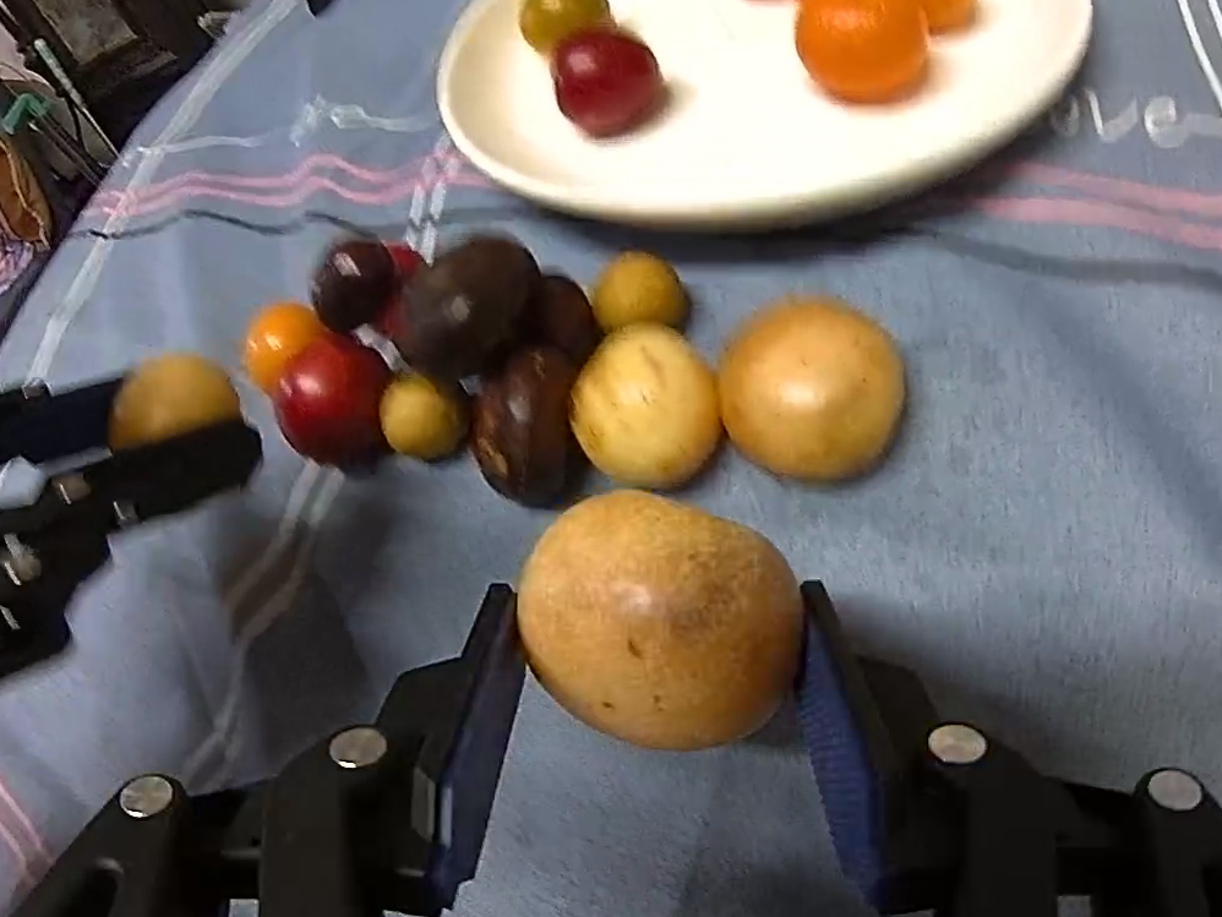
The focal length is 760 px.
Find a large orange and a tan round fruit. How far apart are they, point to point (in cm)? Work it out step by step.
Large orange: pixel (857, 25), depth ≈ 21.1 cm
Tan round fruit: pixel (660, 616), depth ≈ 9.7 cm
Gap across the image ≈ 16.2 cm
Depth gap = 21.1 - 9.7 = 11.4 cm
Distance = √(gap across the image² + depth gap²) = √(16.2² + 11.4²) = 19.8 cm
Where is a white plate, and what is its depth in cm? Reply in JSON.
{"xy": [748, 146], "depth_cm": 24.3}
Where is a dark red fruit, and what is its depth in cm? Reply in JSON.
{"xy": [606, 74], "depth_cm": 24.0}
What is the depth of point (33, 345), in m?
0.37
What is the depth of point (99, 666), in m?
0.23
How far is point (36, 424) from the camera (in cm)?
14.2
